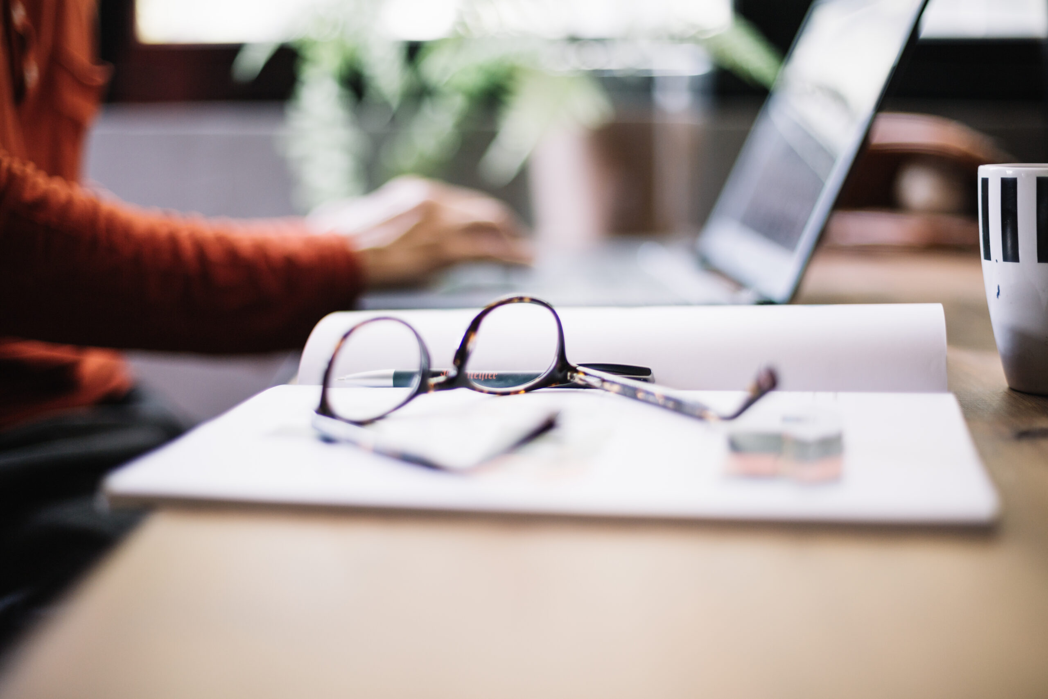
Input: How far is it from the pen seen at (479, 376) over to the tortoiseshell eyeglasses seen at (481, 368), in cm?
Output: 2.1 centimeters.
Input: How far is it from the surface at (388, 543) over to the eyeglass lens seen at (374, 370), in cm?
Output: 14.5 centimeters.
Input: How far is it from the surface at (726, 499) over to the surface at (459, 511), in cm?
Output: 8.1 centimeters.
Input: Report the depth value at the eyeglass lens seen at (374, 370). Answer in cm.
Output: 42.5 centimeters.
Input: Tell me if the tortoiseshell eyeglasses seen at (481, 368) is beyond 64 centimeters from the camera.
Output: No.
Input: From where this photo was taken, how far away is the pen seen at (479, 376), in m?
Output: 0.408 meters.
